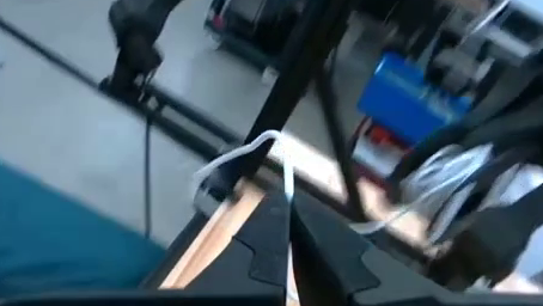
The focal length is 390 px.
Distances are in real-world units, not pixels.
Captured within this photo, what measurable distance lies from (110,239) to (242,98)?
68.05 inches

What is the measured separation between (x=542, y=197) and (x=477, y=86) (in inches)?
13.05

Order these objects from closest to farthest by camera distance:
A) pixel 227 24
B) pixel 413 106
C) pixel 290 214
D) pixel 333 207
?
pixel 290 214 → pixel 333 207 → pixel 413 106 → pixel 227 24

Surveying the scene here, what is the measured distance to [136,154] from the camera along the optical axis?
5.182ft

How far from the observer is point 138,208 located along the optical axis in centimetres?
139.9

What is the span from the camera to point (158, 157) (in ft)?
5.335

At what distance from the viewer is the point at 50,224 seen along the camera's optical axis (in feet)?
1.744

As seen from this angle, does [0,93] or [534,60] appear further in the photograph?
[0,93]

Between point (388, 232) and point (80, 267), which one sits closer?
point (80, 267)

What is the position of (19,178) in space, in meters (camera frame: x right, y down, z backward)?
(-0.379, 0.039, -0.562)

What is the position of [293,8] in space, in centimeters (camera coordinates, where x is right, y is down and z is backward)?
(14.5, -96.8, -258.0)

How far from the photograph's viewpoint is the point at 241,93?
2.263m

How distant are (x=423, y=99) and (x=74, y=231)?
1734 mm

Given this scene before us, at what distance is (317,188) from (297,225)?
0.576m

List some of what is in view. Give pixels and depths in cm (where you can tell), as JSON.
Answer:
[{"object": "white cord", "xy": [288, 178]}, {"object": "reel", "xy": [443, 194], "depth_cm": 20.6}]

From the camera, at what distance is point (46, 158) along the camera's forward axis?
1.378 meters

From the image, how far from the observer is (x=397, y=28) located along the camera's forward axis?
122.54 inches

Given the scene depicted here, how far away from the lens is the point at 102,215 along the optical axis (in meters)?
0.593
